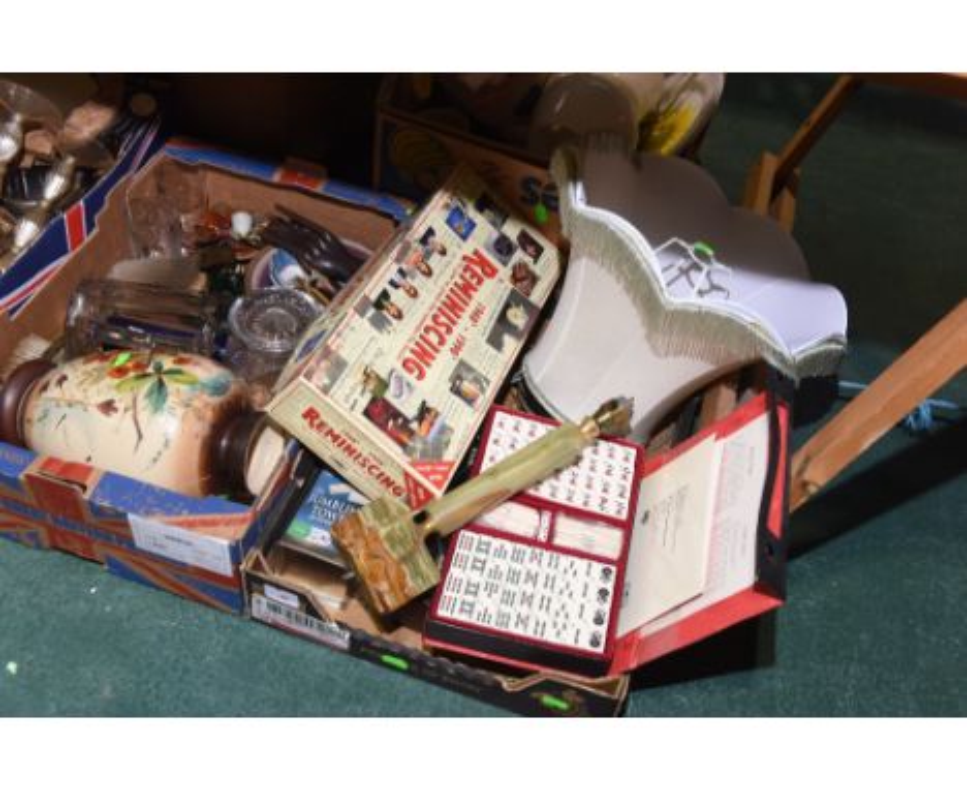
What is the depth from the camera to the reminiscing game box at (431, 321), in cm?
84.9
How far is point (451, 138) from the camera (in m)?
1.002
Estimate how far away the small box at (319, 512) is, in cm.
83.7
